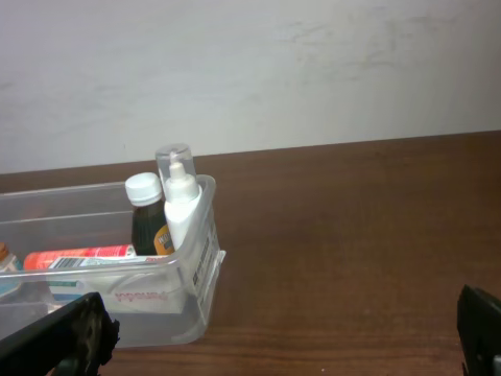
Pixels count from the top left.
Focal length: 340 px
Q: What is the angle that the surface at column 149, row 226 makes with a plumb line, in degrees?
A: 13
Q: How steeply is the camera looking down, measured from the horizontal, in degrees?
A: 29
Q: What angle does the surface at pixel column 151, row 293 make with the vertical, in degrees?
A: 5
